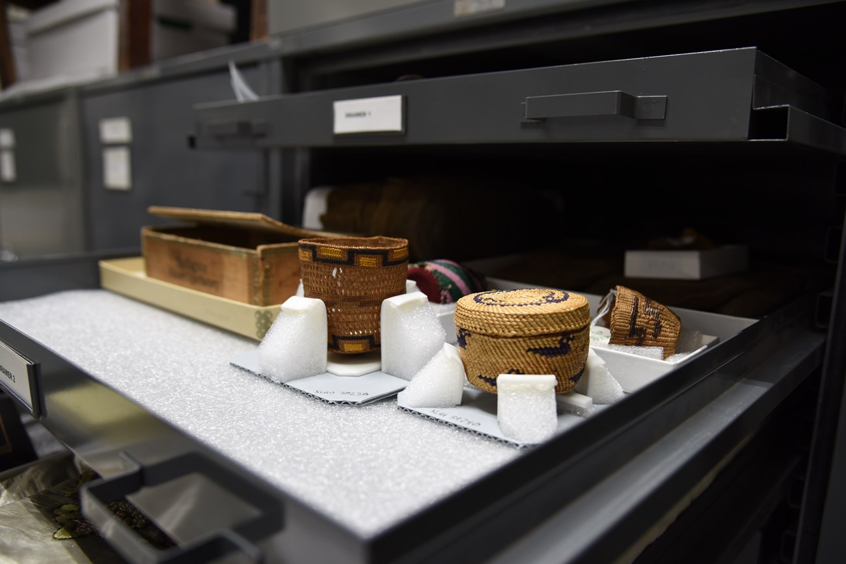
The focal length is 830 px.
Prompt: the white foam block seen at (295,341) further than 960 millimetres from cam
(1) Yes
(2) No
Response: 2

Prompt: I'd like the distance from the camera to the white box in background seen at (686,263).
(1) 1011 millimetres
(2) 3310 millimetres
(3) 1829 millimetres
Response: 1

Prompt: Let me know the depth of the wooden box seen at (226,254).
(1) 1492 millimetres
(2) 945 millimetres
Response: 2

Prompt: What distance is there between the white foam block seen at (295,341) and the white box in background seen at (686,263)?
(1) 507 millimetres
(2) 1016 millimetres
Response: 1

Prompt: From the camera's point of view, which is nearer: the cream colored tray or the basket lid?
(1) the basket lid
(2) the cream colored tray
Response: 1

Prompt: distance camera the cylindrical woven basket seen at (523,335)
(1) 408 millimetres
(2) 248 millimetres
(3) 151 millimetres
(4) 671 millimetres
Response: 4

